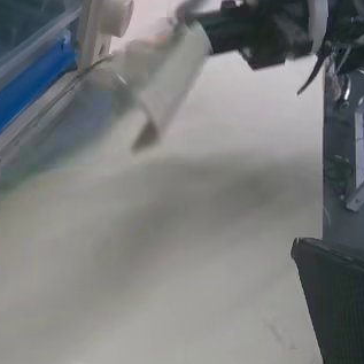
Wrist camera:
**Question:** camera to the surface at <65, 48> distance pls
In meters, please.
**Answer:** approx. 0.391 meters

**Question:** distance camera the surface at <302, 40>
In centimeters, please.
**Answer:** approx. 33.6 centimeters

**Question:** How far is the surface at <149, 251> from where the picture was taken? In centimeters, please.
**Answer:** approx. 30.8 centimeters

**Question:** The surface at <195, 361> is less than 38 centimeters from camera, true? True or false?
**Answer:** true

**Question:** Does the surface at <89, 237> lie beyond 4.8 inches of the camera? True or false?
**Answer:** true

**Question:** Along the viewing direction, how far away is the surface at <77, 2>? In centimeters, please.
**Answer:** approx. 39.1 centimeters

